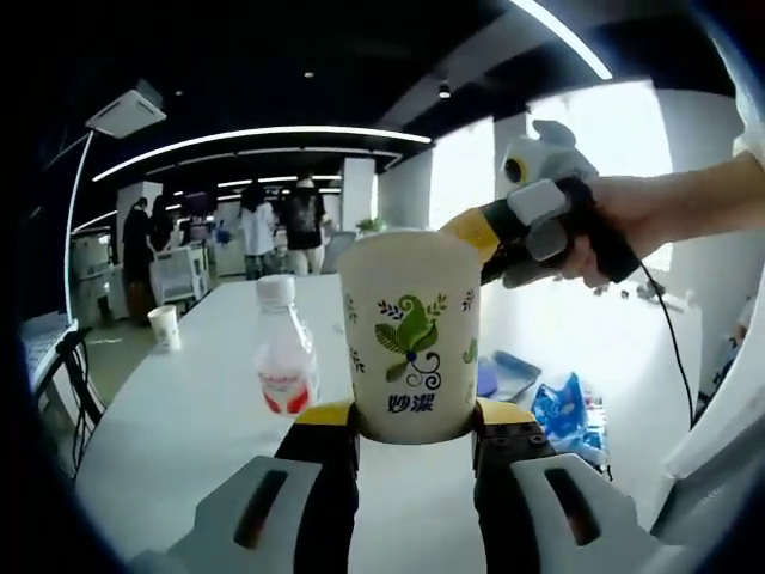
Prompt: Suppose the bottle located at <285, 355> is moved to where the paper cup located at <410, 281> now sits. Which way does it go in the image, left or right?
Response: right

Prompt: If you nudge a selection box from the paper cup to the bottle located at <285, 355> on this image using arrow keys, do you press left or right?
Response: left

